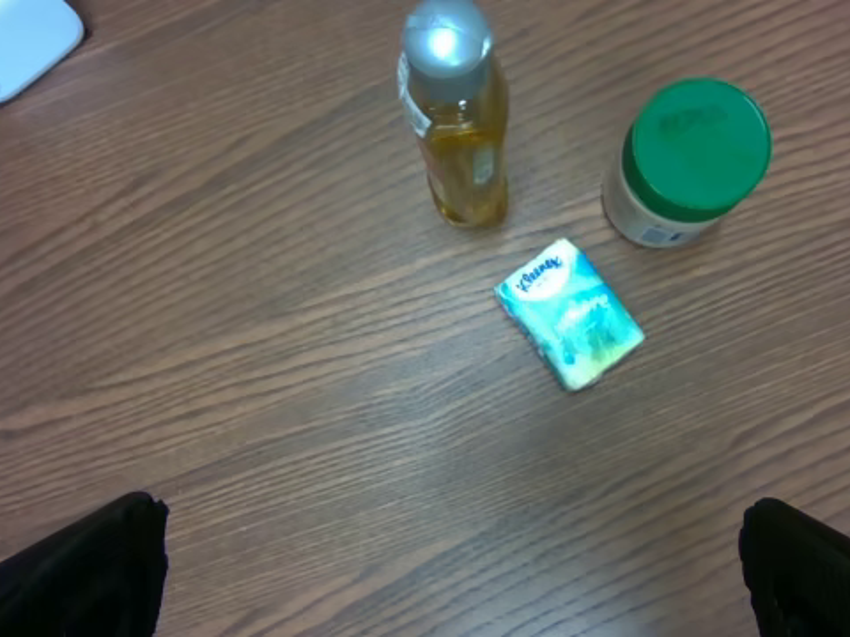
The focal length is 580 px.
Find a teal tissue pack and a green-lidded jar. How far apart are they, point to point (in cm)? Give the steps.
Teal tissue pack: at (556, 298), depth ≈ 32.1 cm
Green-lidded jar: at (691, 161), depth ≈ 26.9 cm
Difference in the image plane ≈ 8.3 cm
Depth difference = 32.1 - 26.9 = 5.2 cm
Total distance = √(difference in the image plane² + depth difference²) = √(8.3² + 5.2²) = 9.8 cm
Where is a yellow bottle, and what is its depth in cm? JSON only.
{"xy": [450, 78], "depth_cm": 20.4}
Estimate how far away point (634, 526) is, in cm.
33.2
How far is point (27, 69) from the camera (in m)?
0.37
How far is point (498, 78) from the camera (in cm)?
22.6
